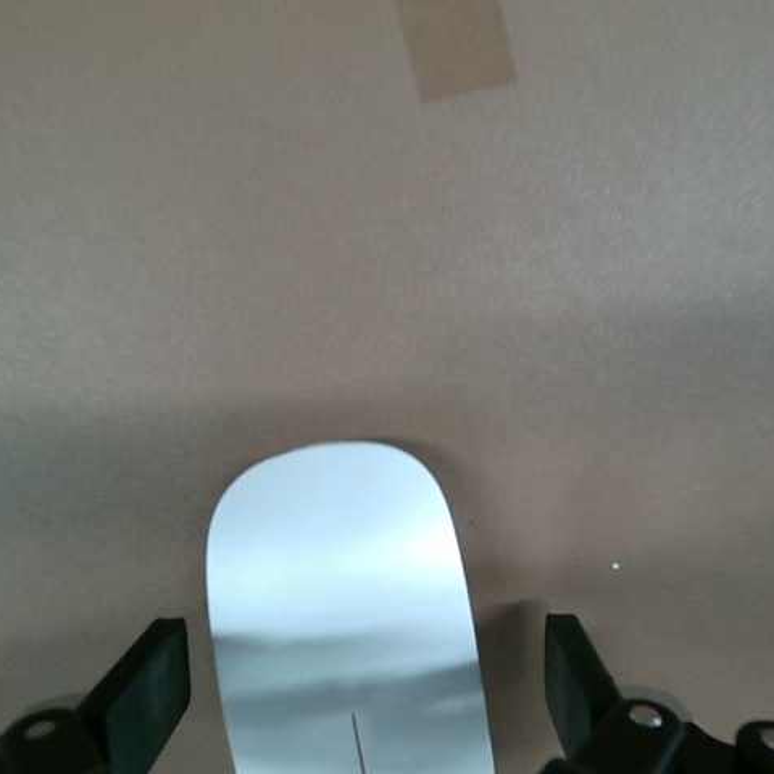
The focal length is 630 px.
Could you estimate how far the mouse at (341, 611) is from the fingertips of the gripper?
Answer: About 0.026 m.
